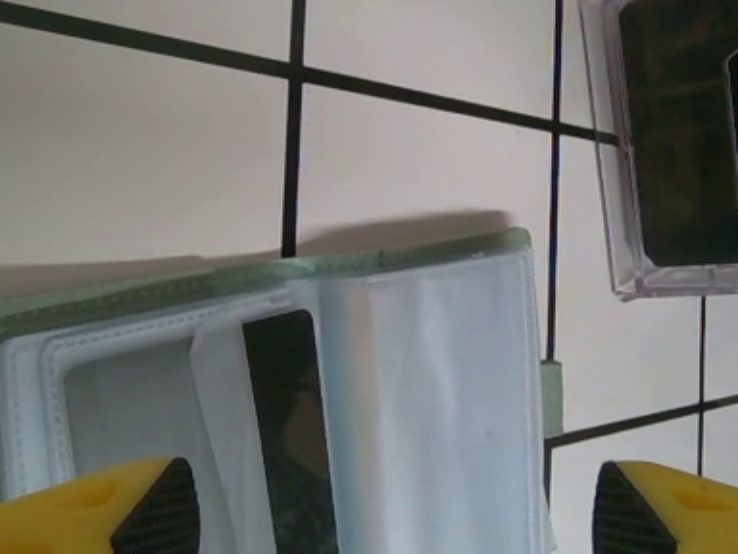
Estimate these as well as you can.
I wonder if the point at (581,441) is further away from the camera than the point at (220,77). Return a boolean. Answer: True
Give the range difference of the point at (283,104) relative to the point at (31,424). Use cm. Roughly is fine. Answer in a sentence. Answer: The point at (283,104) sits deeper in the scene than the point at (31,424), by 3 cm.
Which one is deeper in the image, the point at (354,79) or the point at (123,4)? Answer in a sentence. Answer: Between the point at (123,4) and the point at (354,79), the one lying at greater depth is the point at (354,79).
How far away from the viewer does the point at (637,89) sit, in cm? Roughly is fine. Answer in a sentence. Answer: The point at (637,89) has a depth from the camera of 24 cm.
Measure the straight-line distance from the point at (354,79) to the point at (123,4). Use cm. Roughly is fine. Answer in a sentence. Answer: The point at (354,79) and the point at (123,4) sit about 6 cm from each other.
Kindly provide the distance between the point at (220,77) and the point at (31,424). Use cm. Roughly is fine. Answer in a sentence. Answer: The Euclidean distance from the point at (220,77) to the point at (31,424) measures 8 cm.
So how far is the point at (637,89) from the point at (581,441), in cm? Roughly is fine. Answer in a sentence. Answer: The point at (637,89) and the point at (581,441) sit about 12 cm from each other.
